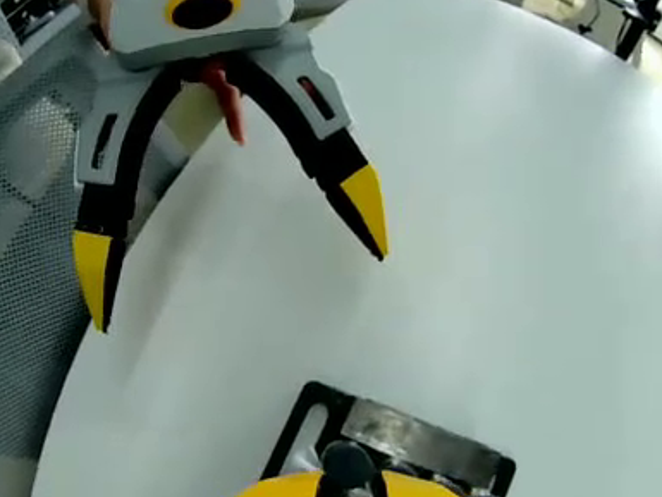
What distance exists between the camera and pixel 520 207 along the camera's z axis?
26.2 cm

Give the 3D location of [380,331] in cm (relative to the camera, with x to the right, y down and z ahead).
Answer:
(3.0, 5.0, 21.7)

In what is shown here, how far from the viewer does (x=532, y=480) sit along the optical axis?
0.166m

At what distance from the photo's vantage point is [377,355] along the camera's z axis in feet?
0.688

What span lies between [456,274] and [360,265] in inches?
2.56

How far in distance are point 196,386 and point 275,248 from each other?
0.341 feet

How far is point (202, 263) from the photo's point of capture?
0.242 meters

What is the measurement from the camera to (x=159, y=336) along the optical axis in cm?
21.8

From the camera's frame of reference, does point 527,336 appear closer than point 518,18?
Yes

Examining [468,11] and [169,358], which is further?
[468,11]

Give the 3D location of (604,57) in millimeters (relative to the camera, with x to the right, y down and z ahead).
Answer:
(443, -344, 423)

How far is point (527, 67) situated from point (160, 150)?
0.415m

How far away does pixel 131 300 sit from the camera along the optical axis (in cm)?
23.1

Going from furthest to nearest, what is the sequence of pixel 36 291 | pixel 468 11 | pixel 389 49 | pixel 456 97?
pixel 468 11 → pixel 389 49 → pixel 456 97 → pixel 36 291

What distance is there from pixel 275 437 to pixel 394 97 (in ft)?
0.984

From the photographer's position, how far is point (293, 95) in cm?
16.5

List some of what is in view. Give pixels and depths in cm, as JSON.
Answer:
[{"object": "vise", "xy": [465, 461], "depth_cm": 14.0}, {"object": "stopper", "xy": [348, 461], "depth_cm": 11.3}]

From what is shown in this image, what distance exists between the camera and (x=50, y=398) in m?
0.219
